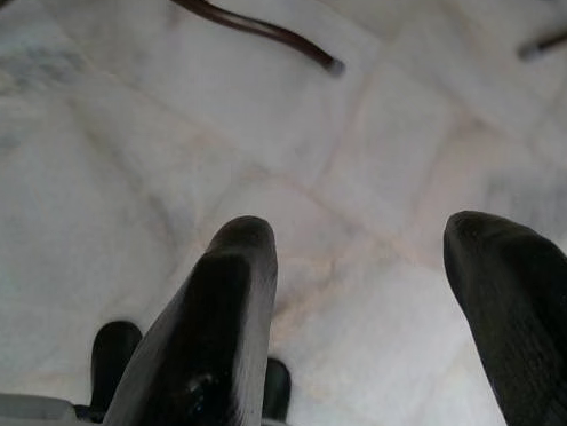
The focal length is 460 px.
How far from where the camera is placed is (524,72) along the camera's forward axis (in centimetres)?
77.1

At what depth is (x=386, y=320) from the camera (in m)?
0.654

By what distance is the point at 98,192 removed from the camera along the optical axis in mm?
692

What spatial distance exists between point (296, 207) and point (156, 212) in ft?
0.678

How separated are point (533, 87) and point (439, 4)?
8.85 inches

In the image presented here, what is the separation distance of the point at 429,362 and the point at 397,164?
29.4 centimetres

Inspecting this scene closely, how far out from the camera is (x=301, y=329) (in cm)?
65.2

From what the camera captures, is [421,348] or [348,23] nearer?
[421,348]

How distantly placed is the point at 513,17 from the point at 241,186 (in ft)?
1.915

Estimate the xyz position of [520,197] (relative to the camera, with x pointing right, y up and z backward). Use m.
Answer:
(0.371, 0.025, -0.694)

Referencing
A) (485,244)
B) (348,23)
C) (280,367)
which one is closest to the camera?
(485,244)

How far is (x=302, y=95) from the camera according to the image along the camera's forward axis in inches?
28.76

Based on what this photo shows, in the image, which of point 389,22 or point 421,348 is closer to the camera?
point 421,348

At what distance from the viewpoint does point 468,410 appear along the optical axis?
63.2 cm

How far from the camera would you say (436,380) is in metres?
0.639

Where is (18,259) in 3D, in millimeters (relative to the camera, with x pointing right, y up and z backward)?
(-373, -64, -673)

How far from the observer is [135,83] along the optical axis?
29.14 inches

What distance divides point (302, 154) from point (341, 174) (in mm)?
68

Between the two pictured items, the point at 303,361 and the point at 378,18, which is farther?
the point at 378,18

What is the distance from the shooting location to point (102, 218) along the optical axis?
2.245 ft

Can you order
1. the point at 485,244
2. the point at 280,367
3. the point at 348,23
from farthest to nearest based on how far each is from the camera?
the point at 348,23 → the point at 280,367 → the point at 485,244

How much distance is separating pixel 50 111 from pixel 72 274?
25.7 cm

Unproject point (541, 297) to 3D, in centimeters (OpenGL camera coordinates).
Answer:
(3.7, -1.2, -6.3)
